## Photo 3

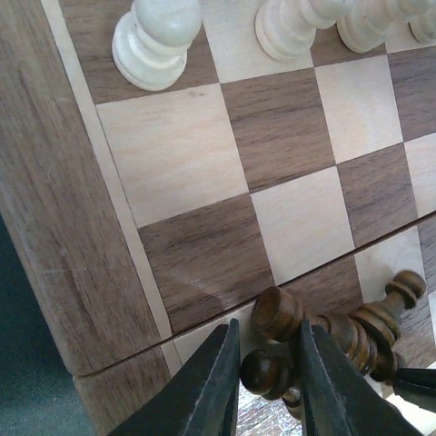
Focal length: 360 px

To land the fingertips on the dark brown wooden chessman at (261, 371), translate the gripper 2mm to the left, 2mm down and 8mm back.
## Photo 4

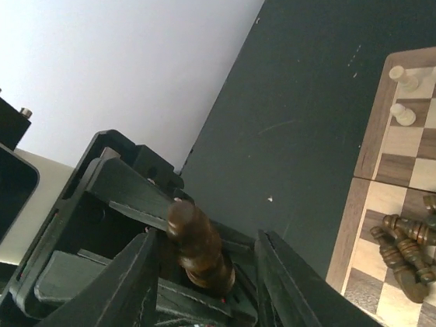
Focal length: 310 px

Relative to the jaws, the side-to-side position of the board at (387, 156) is 184mm to the right.
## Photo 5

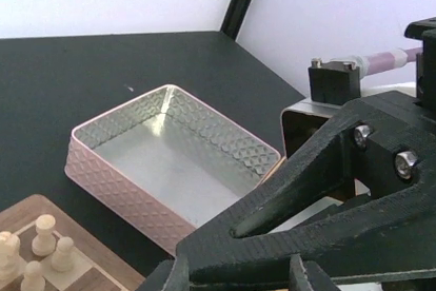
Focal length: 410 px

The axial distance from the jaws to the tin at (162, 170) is 331mm.
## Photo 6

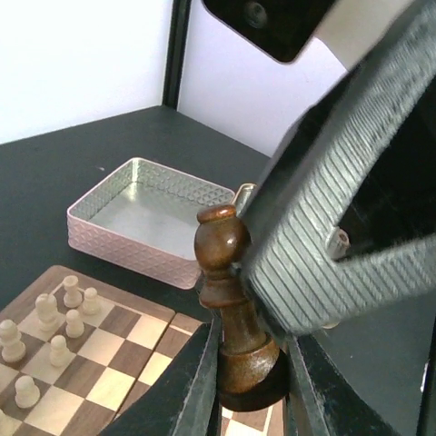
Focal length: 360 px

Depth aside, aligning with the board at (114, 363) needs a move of 125mm to the left and 180mm down.
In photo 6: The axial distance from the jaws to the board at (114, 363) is 155mm.
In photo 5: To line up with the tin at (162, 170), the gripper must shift left.
